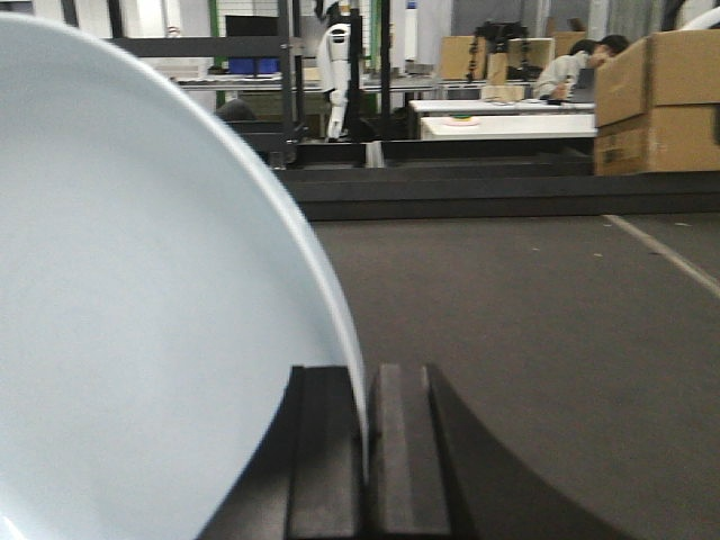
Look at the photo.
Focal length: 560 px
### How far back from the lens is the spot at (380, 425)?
9.1 cm

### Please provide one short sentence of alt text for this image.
A large, pale curved object fills the left side of a view across a dark surface, with shelving, cardboard boxes and a person in the background.

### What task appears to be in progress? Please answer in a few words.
Holding or approaching a pale, rounded object

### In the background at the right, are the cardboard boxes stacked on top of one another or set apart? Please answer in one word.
Stacked

